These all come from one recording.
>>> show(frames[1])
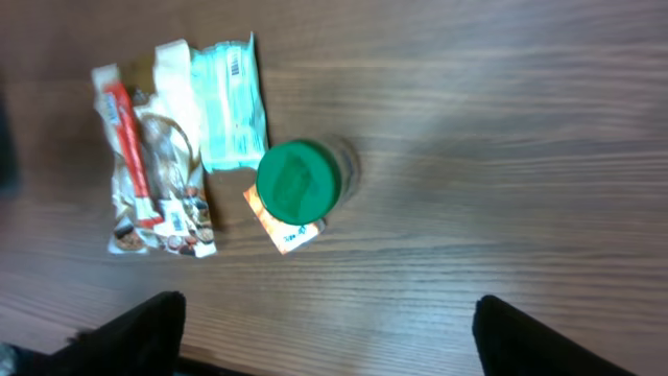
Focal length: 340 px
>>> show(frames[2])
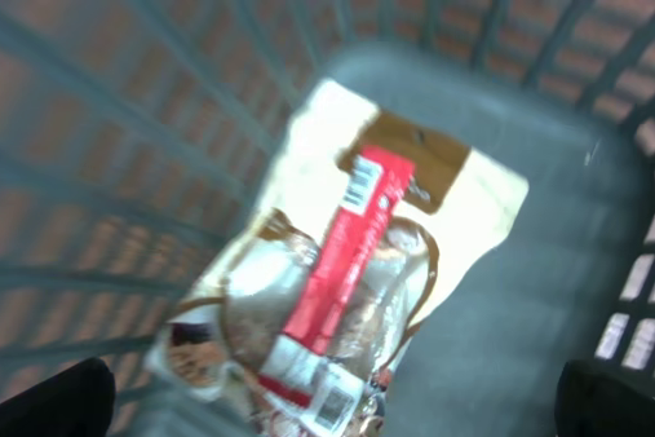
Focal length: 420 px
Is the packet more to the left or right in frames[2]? Right
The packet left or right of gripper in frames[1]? Left
